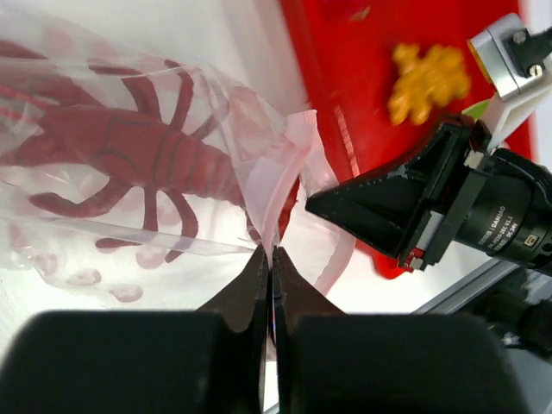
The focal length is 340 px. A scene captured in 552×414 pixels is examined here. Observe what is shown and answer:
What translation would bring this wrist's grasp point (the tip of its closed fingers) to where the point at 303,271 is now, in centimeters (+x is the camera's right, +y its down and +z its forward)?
(3.5, 5.8, 27.7)

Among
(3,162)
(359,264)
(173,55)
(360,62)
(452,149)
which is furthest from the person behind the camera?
(359,264)

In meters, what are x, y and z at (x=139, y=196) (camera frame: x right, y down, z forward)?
(-0.133, -0.013, 0.323)

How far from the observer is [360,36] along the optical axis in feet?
1.31

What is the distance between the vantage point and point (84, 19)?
291 millimetres

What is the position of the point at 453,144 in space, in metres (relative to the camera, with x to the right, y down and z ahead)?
(0.103, -0.038, 0.195)

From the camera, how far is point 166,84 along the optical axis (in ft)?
1.05

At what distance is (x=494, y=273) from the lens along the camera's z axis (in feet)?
1.95

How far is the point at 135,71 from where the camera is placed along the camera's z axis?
310mm

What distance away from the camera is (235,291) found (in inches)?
3.68

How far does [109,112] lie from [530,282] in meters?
0.75

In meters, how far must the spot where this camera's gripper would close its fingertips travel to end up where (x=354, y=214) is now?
0.12

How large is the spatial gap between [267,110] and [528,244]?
26.8 cm

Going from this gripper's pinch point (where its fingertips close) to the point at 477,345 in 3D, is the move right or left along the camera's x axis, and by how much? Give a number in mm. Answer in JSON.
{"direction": "right", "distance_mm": 21}

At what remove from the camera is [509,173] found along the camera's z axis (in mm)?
198

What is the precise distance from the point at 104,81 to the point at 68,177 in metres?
0.09

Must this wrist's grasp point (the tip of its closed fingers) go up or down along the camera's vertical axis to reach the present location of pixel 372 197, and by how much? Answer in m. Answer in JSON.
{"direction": "up", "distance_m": 0.028}

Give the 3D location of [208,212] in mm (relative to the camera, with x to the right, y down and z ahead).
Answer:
(-72, 3, 354)

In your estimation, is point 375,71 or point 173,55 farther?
point 375,71

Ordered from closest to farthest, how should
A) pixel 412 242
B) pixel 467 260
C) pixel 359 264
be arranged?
pixel 412 242
pixel 359 264
pixel 467 260

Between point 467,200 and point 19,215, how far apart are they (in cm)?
35.2

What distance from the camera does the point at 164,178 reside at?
0.33 metres

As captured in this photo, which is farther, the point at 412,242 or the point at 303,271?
the point at 303,271

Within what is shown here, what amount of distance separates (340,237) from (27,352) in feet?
1.36

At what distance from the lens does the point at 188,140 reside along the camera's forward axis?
333 mm

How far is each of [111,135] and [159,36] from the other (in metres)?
0.11
